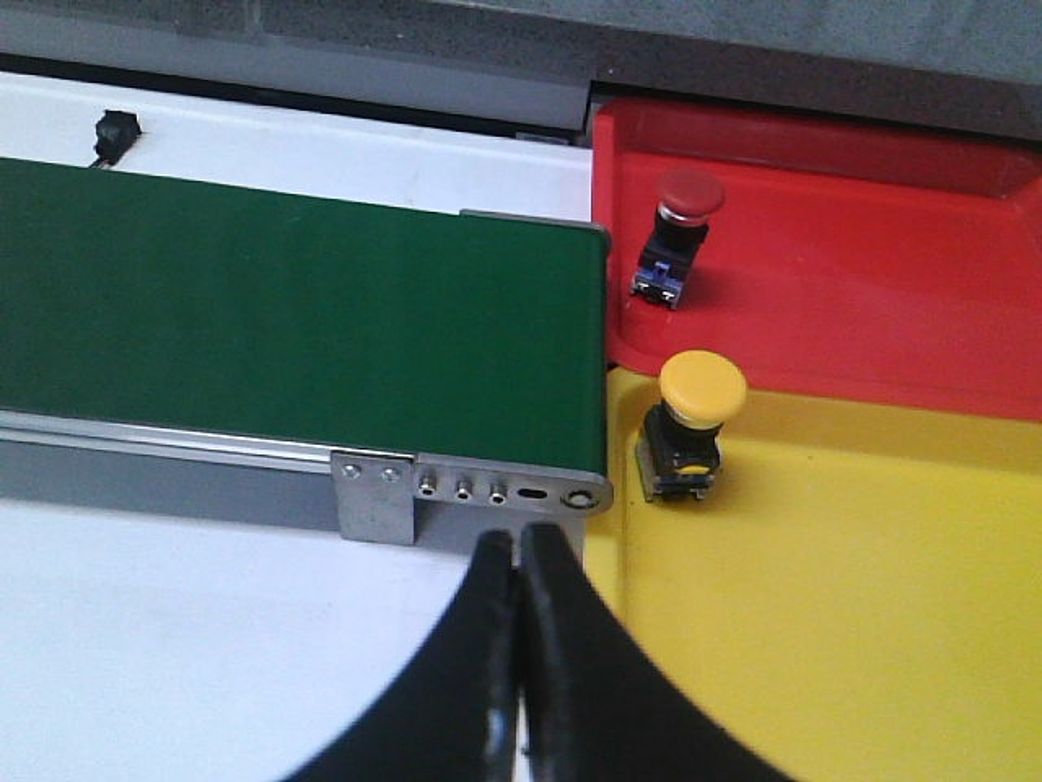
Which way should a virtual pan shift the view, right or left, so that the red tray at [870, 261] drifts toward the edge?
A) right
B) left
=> B) left
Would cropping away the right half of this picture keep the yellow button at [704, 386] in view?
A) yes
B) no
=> B) no
